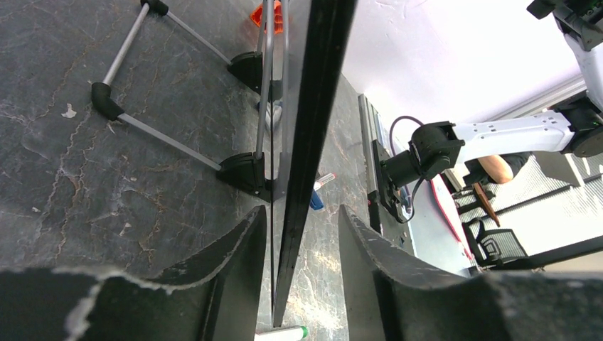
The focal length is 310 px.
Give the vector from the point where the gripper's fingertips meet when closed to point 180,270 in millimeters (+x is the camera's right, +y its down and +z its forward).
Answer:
(-29, 6, -74)

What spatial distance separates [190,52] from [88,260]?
22.2 cm

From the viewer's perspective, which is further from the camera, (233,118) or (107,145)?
(233,118)

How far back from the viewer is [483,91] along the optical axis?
830 mm

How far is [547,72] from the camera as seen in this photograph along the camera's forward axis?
30.96 inches

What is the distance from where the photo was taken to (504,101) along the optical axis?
84.9 cm

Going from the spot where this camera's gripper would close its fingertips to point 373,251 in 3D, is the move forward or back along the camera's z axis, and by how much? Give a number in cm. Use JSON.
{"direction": "back", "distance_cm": 6.2}

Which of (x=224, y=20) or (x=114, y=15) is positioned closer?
(x=114, y=15)

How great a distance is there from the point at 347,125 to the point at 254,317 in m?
0.527

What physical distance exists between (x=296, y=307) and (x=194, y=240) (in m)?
0.107

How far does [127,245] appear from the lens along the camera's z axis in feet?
0.570

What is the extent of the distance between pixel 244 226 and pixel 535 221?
4336 millimetres

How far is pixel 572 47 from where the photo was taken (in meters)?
0.439

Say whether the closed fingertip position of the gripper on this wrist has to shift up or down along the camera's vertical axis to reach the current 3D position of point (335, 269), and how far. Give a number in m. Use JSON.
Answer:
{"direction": "down", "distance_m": 0.088}

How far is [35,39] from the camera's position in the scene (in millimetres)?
185

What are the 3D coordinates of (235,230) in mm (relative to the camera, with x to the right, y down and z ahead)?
(-25, 21, 109)

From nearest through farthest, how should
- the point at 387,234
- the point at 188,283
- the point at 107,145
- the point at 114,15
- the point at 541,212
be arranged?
the point at 188,283
the point at 107,145
the point at 114,15
the point at 387,234
the point at 541,212

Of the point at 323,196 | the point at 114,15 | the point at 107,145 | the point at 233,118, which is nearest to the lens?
the point at 107,145

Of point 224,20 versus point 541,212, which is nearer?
point 224,20

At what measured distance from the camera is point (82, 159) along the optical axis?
6.92 inches

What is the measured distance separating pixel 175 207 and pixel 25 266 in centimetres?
8.5

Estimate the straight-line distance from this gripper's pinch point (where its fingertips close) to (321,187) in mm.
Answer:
244

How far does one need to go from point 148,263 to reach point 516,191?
14.411ft

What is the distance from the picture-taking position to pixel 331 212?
1.268 ft

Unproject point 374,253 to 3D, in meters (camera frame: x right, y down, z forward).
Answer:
(0.019, 0.023, 0.087)

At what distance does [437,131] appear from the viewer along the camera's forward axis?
1.834 ft

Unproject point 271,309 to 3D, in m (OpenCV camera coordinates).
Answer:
(-0.027, 0.105, 0.234)
